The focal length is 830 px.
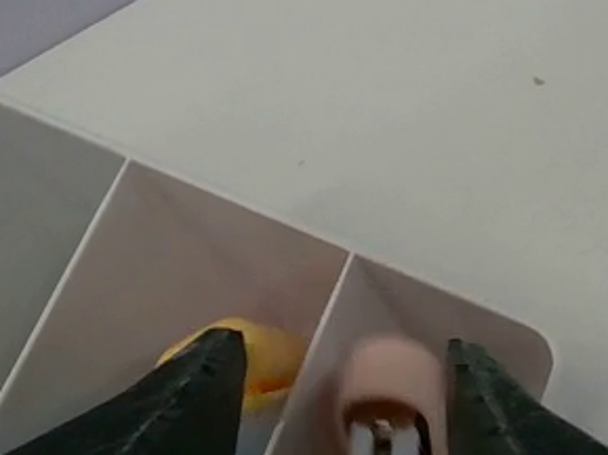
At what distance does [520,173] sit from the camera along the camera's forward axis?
0.28m

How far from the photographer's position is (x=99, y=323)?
18.9 cm

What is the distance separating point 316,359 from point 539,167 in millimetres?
137

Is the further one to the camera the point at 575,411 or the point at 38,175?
the point at 575,411

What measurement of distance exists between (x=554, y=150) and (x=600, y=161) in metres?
0.02

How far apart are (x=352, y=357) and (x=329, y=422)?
15 mm

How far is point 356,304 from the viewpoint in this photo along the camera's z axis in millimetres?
185

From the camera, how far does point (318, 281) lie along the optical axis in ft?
0.66

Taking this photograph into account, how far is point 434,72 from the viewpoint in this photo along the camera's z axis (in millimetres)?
313

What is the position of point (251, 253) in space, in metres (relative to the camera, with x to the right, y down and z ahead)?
(-0.012, 0.007, 0.203)

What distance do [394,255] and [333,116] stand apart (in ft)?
0.22

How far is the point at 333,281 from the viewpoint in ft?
0.65

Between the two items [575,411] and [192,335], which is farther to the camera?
[575,411]

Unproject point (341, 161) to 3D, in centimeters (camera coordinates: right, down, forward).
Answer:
(1.5, -2.4, 31.0)

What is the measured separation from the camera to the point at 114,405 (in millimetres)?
109

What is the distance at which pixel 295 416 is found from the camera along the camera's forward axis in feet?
0.57

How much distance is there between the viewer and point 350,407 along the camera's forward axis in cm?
16.6

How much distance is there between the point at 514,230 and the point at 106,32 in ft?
0.71

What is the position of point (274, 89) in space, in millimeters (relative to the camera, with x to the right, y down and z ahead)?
(-11, -55, 337)

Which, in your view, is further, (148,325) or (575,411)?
(575,411)

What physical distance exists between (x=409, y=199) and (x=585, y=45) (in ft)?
0.28
